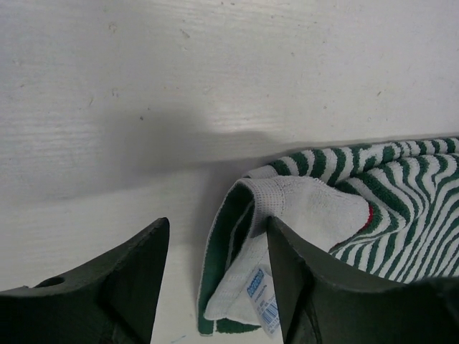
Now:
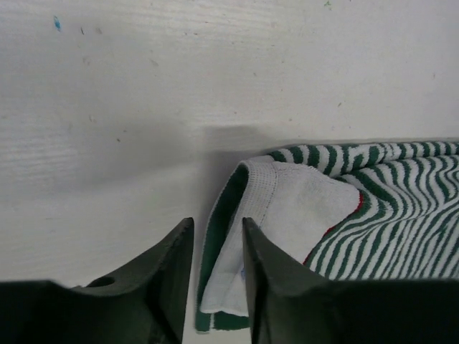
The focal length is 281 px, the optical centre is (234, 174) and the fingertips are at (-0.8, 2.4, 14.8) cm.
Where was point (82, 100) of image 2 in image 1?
[104, 72]
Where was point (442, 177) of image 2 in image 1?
out of view
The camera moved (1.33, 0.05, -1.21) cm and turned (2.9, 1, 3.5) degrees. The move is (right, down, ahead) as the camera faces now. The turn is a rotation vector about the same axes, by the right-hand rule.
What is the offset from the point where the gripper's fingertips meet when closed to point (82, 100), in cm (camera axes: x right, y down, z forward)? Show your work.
Same point in image 1: (104, 72)
Lens distortion: small
Without the rotation = (104, 72) rotated by (-2.9, -1, -3.5) degrees = (95, 95)
Disparity in x = 95 - 82 = 13 px
Pixels from centre = 95 - 234 = -139 px
Depth = (focal length · move right - pixels from centre · move ahead) / disparity = (281 · 1.33 - (-139) · (-1.21)) / 13 = (373.73 - 168.19) / 13 = 205.54 / 13 = 15.8 cm
Right of the camera ≈ -8.7 cm
Down from the camera ≈ -4.2 cm
From the fingertips = (right, down, depth) - fingertips = (-8.7, -4.2, 15.8) - (-0.8, 2.4, 14.8) = (-7.9, -6.6, 1.0) cm
Would closing now pinch that exact spot? no
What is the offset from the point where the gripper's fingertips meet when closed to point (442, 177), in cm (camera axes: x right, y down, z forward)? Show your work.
Same point in image 1: out of view, so can't triangulate
Depth by eye ≈ 25.5 cm
Right of the camera ≈ 19.2 cm
Down from the camera ≈ 0.3 cm
From the fingertips = (right, down, depth) - fingertips = (19.2, 0.3, 25.5) - (-0.8, 2.4, 14.8) = (20.0, -2.1, 10.7) cm
Would closing now pinch that exact spot? no
